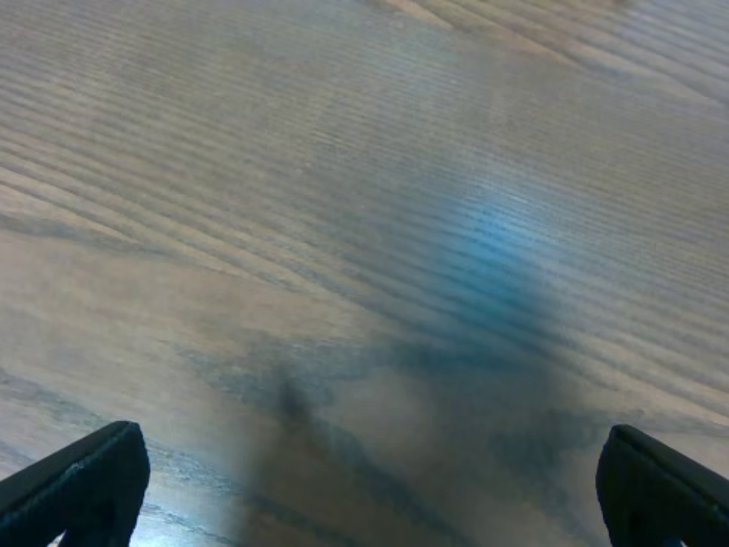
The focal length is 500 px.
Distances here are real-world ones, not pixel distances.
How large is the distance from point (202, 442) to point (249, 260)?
0.073 metres

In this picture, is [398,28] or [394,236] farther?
[398,28]

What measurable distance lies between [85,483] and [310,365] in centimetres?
11.6

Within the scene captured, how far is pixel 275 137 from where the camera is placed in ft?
0.769

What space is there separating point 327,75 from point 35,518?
23.3 centimetres

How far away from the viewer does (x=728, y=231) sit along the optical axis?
234 millimetres

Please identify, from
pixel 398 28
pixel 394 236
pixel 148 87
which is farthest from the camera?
pixel 398 28

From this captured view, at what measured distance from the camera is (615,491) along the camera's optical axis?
0.089m

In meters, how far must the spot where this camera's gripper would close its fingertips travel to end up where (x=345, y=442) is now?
0.089

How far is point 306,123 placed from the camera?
0.239 meters

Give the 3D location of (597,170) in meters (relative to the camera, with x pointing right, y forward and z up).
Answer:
(0.116, 0.243, 0.051)

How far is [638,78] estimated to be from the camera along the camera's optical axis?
0.273 metres

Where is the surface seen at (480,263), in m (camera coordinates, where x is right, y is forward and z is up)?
(0.051, 0.216, 0.004)

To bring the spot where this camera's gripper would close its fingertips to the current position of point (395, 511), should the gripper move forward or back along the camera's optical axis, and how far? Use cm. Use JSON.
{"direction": "forward", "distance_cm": 7.7}

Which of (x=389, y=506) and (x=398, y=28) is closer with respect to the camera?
(x=389, y=506)

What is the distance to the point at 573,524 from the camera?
174mm

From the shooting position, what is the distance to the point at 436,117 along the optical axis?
248mm

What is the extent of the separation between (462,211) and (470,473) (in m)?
0.112

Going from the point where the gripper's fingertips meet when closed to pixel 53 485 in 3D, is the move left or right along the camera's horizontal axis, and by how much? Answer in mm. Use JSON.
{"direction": "left", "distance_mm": 44}

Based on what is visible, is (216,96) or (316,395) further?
(216,96)

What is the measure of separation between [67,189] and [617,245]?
0.247 meters

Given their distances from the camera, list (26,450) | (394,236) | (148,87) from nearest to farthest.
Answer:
(26,450)
(394,236)
(148,87)

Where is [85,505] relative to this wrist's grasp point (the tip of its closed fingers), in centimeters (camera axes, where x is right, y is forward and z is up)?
(-4.4, -1.7, -0.3)

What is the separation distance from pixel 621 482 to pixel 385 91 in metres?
0.213

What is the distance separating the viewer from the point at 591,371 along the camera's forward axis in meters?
0.199

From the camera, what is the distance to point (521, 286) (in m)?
0.212

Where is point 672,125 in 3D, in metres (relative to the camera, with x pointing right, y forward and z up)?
(0.164, 0.260, 0.079)
